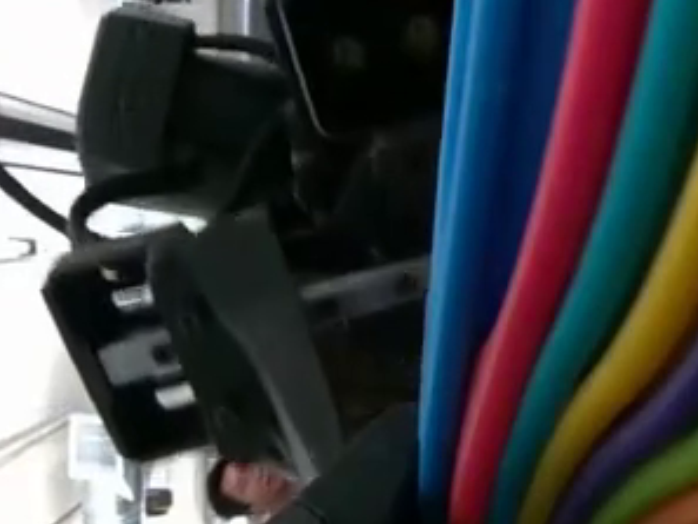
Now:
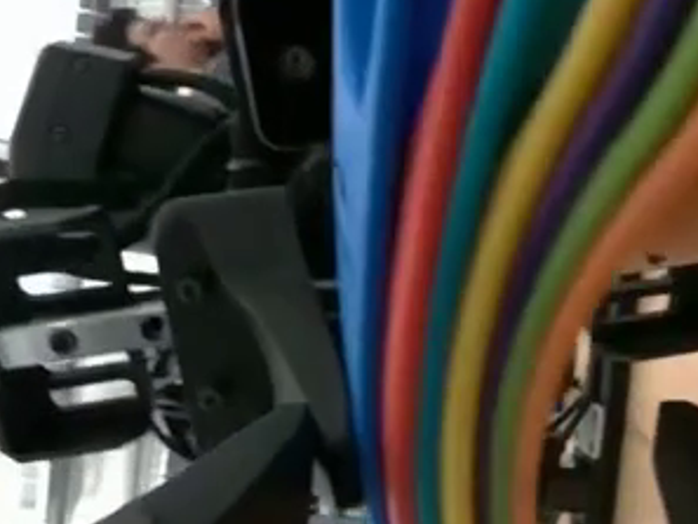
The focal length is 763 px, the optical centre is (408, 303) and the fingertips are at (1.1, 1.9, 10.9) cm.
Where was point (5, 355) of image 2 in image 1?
[113, 371]
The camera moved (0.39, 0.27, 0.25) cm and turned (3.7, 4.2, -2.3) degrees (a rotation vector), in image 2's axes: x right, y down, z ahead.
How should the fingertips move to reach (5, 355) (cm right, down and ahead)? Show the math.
In image 1: (113, 371)
Lens distortion: too large to triangulate
Depth by eye ≈ 17.3 cm
Right of the camera = (x - centre x) × depth / focal length = (5 - 408) × 17.3 / 763 = -9.1 cm
Down from the camera = (y - centre y) × depth / focal length = (355 - 303) × 17.3 / 763 = 1.2 cm
Offset = (right, down, depth) - fingertips = (-9.1, 1.2, 17.3) - (1.1, 1.9, 10.9) = (-10.2, -0.7, 6.4) cm
If I closed now, would that point be between the fingertips? no
